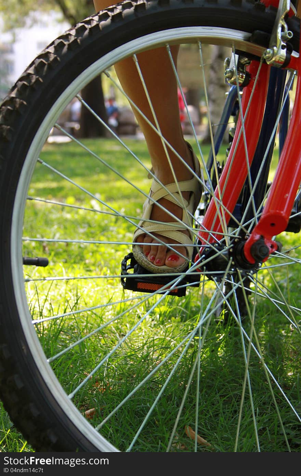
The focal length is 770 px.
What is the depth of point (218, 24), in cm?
88.8
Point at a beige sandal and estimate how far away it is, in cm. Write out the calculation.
Position in the image: (170, 225)
Endpoints: (152, 272), (191, 147)
Apparent span = √((191 − 152)² + (272 − 147)²) = 131 px
Actual span ≈ 18.4 cm
Depth = focal length × actual span / apparent span = 770 × 18.4 / 131 = 108.2 cm
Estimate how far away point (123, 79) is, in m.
1.050
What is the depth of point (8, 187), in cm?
82.9
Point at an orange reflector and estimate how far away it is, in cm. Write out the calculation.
Position in the image: (153, 287)
Endpoints: (137, 284), (177, 290)
Apparent span = √((177 − 137)² + (290 − 284)²) = 40 px
Actual span ≈ 5.6 cm
Depth = focal length × actual span / apparent span = 770 × 5.6 / 40 = 107.8 cm
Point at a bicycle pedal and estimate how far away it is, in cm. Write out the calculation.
Position in the image: (155, 282)
Endpoints: (121, 273), (198, 286)
Apparent span = √((198 − 121)² + (286 − 273)²) = 78 px
Actual span ≈ 10.7 cm
Depth = focal length × actual span / apparent span = 770 × 10.7 / 78 = 105.6 cm
